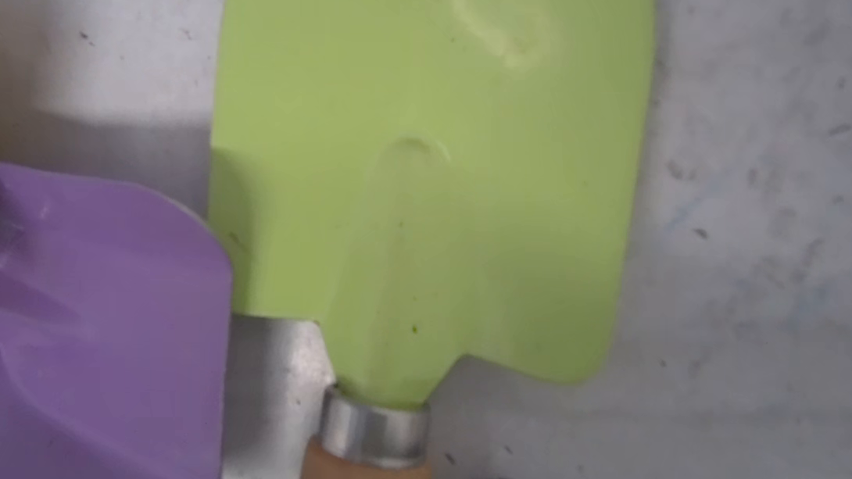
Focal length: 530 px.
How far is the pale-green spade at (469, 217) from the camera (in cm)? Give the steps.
Actual size ≈ 7.0 cm
Edge pixels: (210, 192), (626, 233)
Size in the image = √((626 - 210)² + (233 - 192)²) = 418 px
Distance = focal length · actual size / size in the image = 530 · 7.0 / 418 = 8.9 cm
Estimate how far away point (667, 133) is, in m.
0.086
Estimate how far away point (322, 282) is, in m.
0.091
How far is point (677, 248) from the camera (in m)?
0.087
